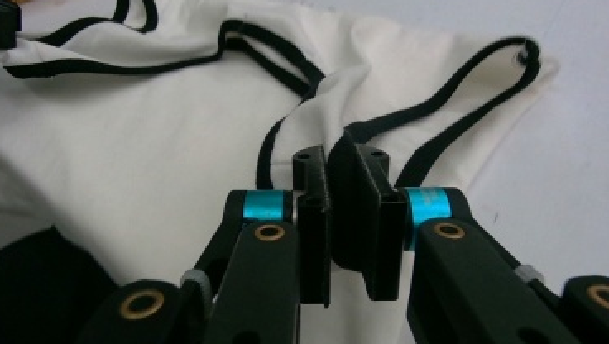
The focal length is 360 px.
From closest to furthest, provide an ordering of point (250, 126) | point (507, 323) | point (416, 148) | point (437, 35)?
point (507, 323), point (416, 148), point (250, 126), point (437, 35)

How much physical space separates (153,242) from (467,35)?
218 mm

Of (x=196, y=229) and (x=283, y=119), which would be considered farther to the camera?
(x=283, y=119)

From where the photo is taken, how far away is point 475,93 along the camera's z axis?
19.8 cm

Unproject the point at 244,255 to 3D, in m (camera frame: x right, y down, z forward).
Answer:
(-0.011, 0.015, 0.064)

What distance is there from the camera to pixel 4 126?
0.225 m

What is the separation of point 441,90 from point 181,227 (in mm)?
152

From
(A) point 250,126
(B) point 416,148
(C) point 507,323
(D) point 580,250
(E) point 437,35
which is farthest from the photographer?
(E) point 437,35

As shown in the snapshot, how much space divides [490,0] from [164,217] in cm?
28.4

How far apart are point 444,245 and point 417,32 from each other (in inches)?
8.38

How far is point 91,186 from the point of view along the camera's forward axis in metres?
0.179

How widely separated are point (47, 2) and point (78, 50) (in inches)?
8.79

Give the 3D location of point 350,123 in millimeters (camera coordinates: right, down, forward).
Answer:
(24, -26, 190)

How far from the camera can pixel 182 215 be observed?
159 millimetres

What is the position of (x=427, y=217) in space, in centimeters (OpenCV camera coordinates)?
(2.8, 1.0, 8.1)

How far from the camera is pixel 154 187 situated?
174mm

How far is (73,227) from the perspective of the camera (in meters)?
0.167

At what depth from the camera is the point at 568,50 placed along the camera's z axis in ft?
0.728

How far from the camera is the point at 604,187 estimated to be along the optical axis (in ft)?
0.485

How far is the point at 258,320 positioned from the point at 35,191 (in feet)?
0.624

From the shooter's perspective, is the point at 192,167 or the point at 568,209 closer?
the point at 568,209

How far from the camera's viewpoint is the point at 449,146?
173 mm
